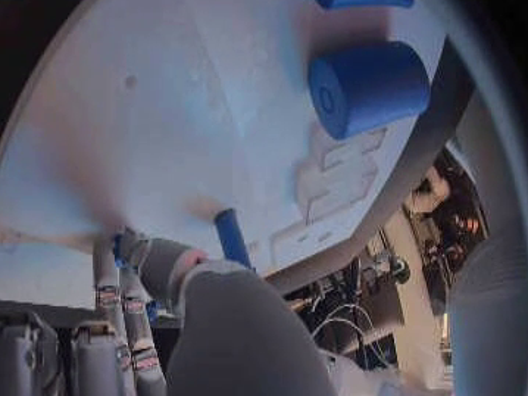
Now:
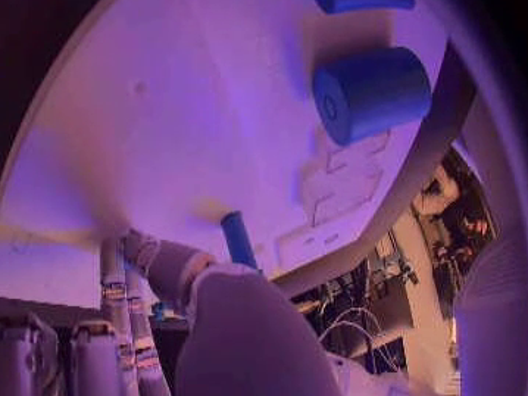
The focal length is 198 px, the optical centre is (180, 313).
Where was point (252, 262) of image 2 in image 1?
[245, 260]
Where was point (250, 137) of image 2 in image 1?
[244, 134]
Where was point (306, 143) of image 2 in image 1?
[300, 140]
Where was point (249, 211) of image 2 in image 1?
[243, 208]
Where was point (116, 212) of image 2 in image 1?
[108, 211]
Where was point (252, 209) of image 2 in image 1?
[246, 207]
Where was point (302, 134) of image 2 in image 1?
[296, 131]
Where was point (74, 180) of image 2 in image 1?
[64, 177]
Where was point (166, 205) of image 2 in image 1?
[159, 203]
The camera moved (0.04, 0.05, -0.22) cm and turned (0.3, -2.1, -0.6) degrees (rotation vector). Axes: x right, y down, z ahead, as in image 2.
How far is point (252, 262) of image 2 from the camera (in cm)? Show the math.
Same point in image 1: (245, 260)
Lens distortion: too large to triangulate
Depth by eye: about 12.2 cm
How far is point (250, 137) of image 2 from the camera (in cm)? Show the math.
Same point in image 1: (244, 134)
Lens distortion: too large to triangulate
Depth by eye: about 8.6 cm
